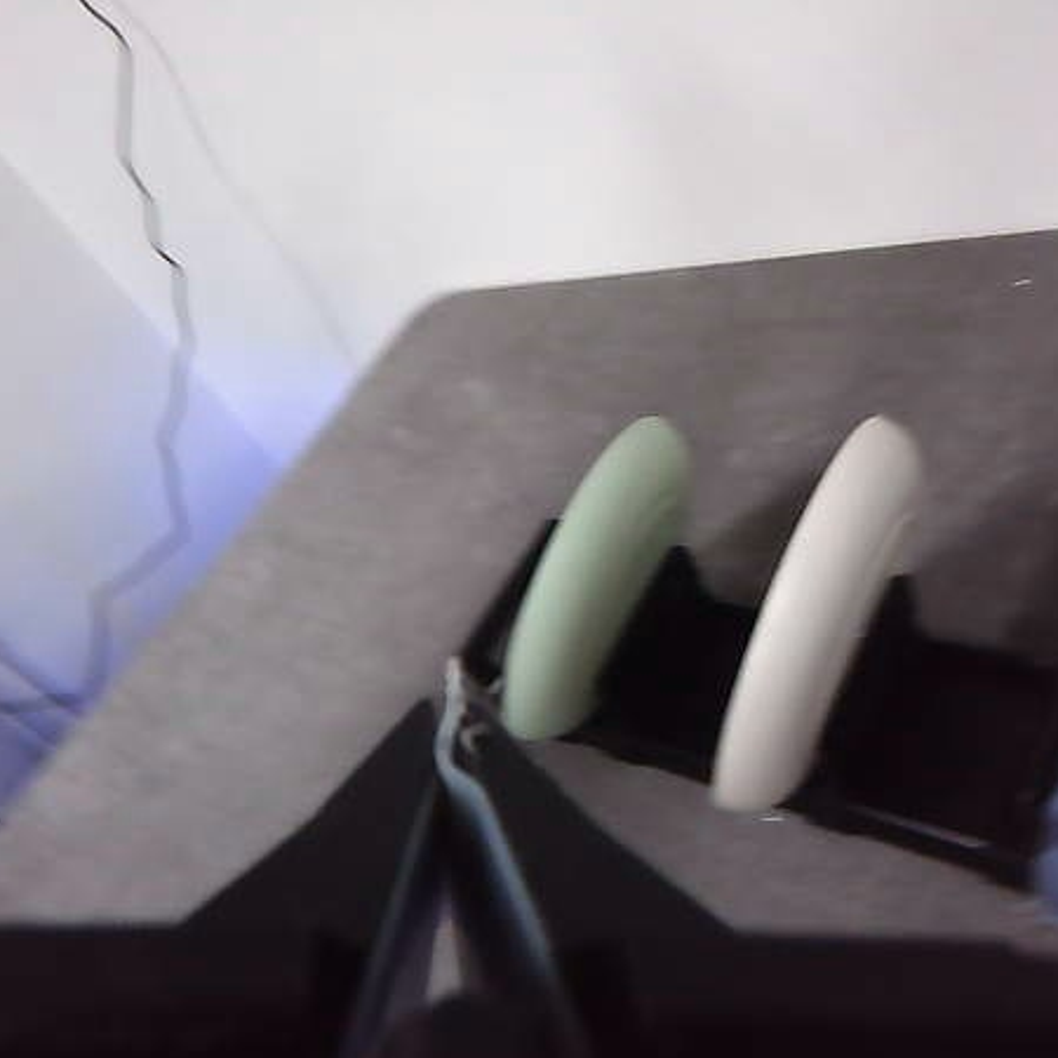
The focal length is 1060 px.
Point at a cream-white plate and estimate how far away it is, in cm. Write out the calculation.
Position in the image: (819, 607)
Edge pixels: (732, 809), (899, 423)
Span in the image = sqrt((899 - 732)**2 + (809 - 423)**2) = 421 px
Real span ~ 19.0 cm
Depth = focal length * real span / span in the image = 1060 * 19.0 / 421 = 47.8 cm
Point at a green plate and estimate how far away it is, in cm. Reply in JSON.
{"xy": [596, 574], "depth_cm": 55.1}
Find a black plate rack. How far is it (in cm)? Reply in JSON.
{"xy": [927, 701], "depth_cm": 56.0}
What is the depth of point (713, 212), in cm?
89.8
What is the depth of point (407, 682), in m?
0.789
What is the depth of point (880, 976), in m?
0.056
